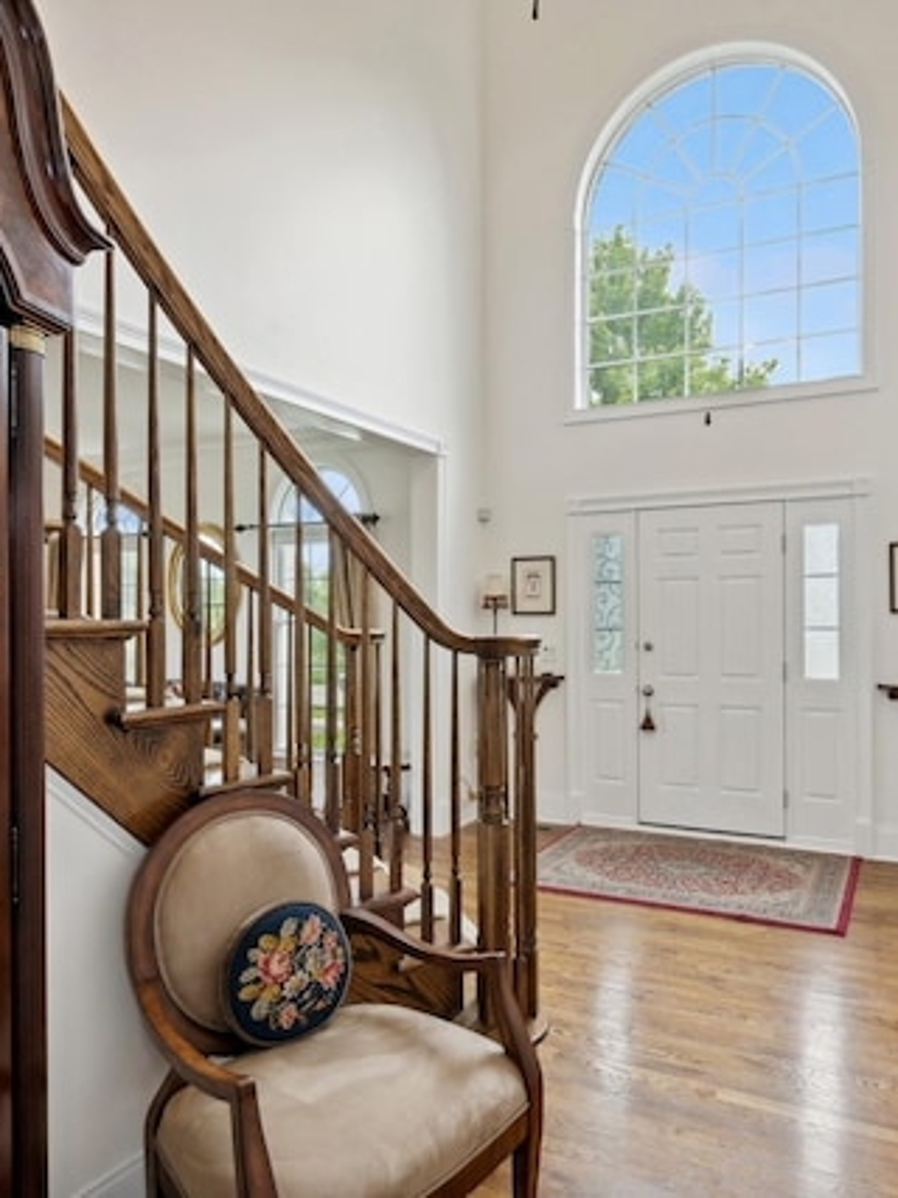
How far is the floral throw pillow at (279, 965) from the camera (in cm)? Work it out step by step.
Edges: (289, 901), (289, 1042)
True size ≈ 29.1 cm
Size in pixels = 1042 − 901 = 141 px
Focal length ≈ 860 px
Depth = focal length × true size / size in pixels = 860 × 29.1 / 141 = 177.5 cm
